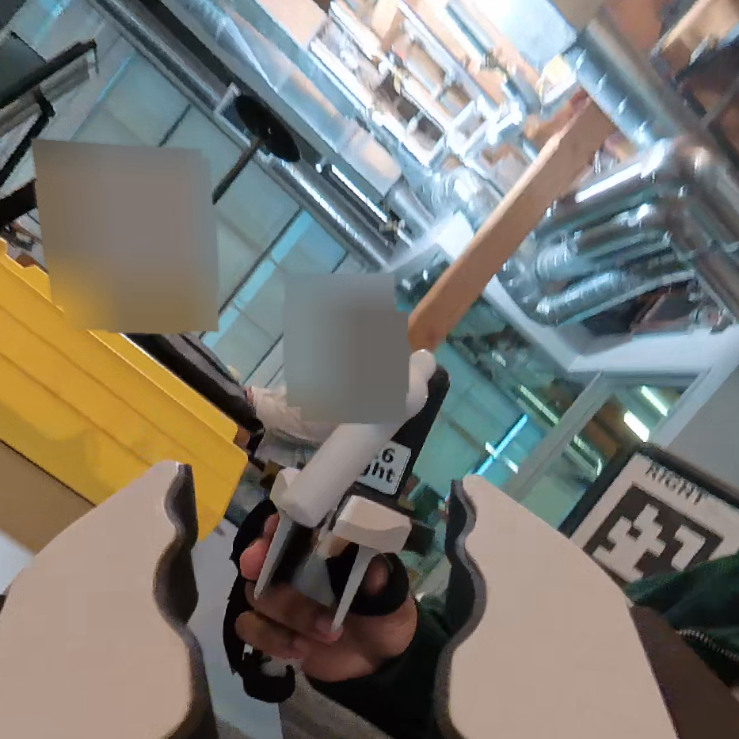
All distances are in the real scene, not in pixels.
pixel 52,585 ↔ pixel 638,359 distance: 171.3 inches.
measured distance pixel 654,558 to pixel 232,9: 213.4 inches.
camera-nearest of pixel 519,676 and pixel 91,487: Pixel 519,676.
pixel 519,676 distance from pixel 611,625: 0.7 inches.
greater camera distance (pixel 611,625, pixel 638,359): Pixel 638,359.
pixel 52,585 depth: 3.4 inches.
